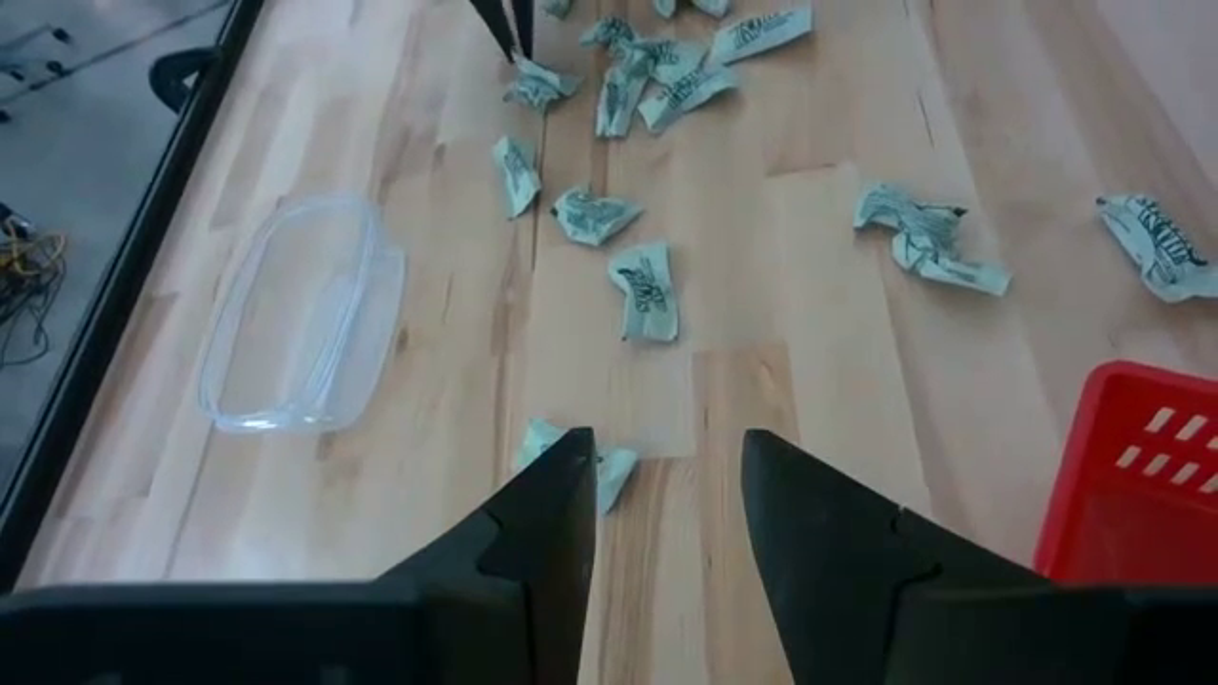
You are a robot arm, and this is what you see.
### If the camera pans right, will the bin at 305,313 drift toward the middle of the frame?
no

### Compared with the left side of the image, does the right side show less or more of the bin at 305,313?
less

